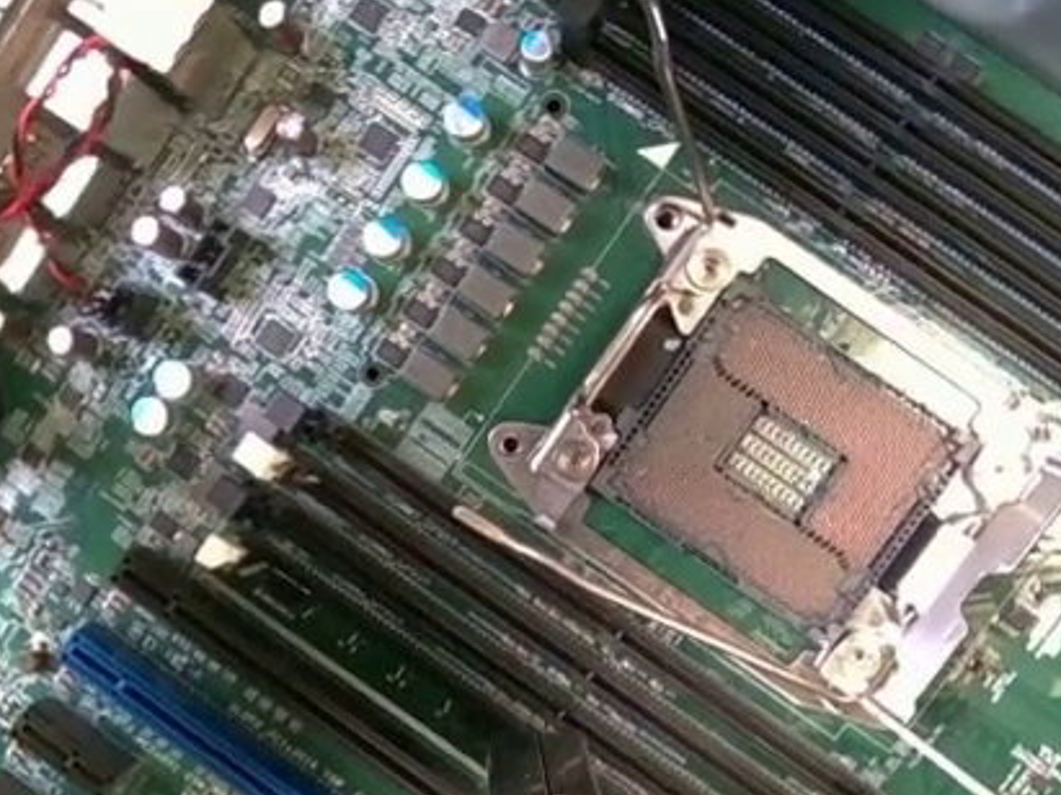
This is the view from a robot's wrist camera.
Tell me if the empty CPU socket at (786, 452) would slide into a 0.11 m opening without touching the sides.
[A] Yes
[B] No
[A]
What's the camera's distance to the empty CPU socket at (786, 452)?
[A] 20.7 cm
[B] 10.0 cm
[A]
